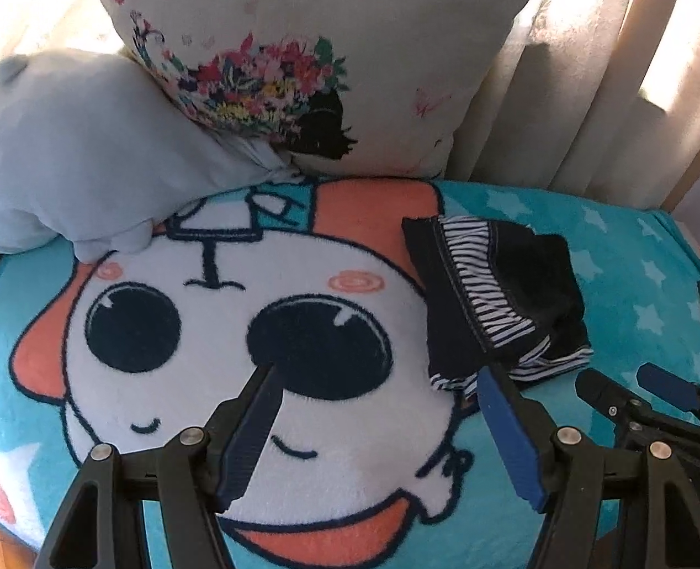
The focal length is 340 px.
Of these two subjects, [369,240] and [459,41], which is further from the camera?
[369,240]

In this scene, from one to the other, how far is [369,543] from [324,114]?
318 mm

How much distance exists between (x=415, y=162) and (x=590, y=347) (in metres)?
0.252

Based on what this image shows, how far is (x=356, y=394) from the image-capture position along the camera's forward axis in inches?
9.27

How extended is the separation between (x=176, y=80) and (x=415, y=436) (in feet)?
1.103

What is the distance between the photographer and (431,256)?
0.252 meters

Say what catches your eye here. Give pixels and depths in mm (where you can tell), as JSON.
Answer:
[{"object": "pale blue plush cushion", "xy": [69, 149]}, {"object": "floral pillow", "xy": [301, 44], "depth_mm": 189}]

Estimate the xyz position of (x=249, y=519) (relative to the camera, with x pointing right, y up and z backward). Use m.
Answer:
(-0.070, -0.155, -0.178)

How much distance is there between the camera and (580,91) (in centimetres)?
27.6

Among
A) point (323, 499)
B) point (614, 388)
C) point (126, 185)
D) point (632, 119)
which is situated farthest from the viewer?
point (632, 119)

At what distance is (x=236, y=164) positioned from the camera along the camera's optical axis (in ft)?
1.032

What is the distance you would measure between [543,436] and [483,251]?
200 mm

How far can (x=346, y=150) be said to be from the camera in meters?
0.303

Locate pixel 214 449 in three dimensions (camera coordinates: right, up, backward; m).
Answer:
(-0.034, -0.041, -0.072)

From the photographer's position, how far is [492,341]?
8.24 inches

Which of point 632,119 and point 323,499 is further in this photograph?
point 632,119

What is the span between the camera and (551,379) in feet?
0.799

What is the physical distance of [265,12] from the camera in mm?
165
